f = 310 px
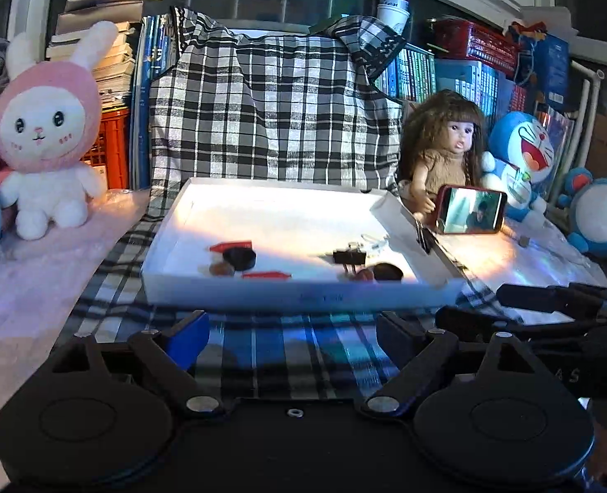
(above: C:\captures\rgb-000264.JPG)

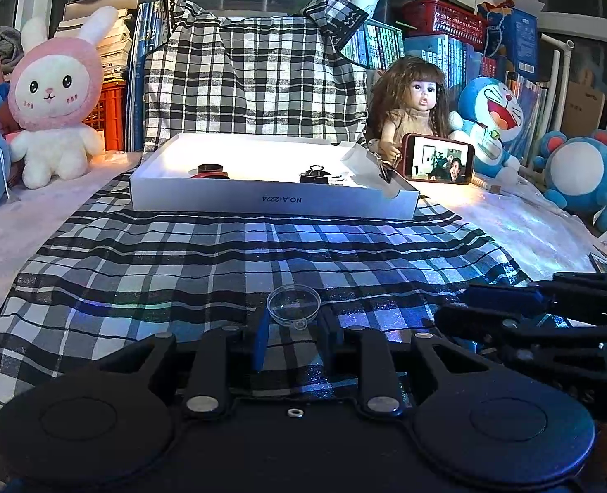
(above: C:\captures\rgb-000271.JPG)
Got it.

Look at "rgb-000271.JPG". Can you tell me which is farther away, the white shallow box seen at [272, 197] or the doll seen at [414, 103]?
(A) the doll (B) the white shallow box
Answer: A
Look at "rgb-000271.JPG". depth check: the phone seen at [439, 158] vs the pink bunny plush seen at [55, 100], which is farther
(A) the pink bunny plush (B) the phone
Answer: B
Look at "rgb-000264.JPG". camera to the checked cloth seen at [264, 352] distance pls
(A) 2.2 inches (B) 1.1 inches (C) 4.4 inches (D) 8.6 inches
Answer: D
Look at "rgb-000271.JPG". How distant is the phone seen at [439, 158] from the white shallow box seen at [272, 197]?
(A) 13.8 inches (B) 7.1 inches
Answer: A
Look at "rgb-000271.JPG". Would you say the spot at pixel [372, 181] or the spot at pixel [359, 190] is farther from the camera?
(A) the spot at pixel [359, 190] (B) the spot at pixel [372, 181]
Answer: B
